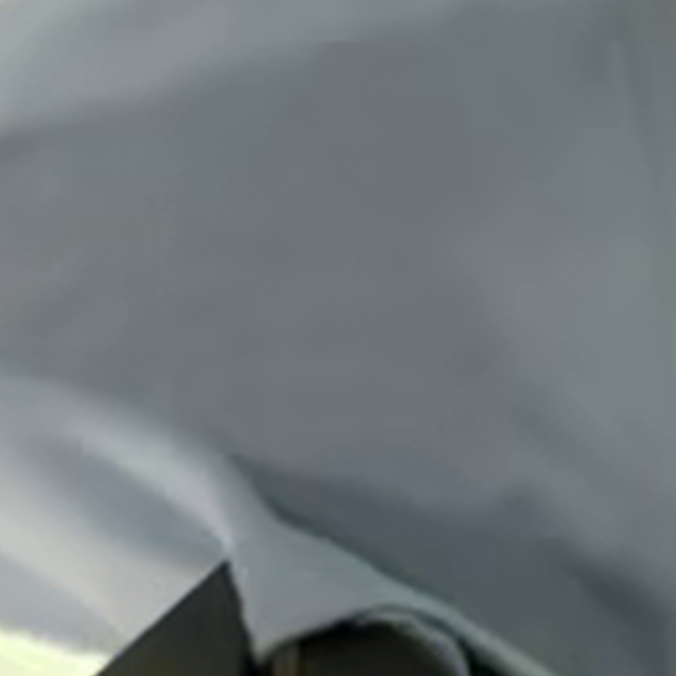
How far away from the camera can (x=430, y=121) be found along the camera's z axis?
23.1cm

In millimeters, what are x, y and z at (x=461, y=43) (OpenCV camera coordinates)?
(23, -54, 221)

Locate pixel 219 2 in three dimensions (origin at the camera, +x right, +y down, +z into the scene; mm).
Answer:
(-25, -71, 251)

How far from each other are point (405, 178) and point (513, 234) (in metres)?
0.03

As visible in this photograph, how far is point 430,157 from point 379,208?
17mm

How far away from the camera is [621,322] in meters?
0.23

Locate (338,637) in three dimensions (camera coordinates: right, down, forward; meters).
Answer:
(0.000, 0.039, 0.155)

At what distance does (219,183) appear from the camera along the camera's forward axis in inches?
10.54

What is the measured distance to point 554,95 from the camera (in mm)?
215

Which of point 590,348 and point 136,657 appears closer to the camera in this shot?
point 136,657

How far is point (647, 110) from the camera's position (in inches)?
8.15

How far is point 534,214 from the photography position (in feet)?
0.74

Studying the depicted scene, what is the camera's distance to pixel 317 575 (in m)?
0.18

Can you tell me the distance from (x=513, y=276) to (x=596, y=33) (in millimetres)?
50

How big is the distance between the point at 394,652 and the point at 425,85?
4.67 inches

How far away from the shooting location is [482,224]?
234 millimetres

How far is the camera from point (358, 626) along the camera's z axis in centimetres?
15.9

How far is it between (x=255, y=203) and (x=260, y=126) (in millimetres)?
18

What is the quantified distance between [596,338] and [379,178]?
0.05 meters

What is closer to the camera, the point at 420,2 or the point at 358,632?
the point at 358,632

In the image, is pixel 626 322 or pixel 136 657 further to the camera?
pixel 626 322
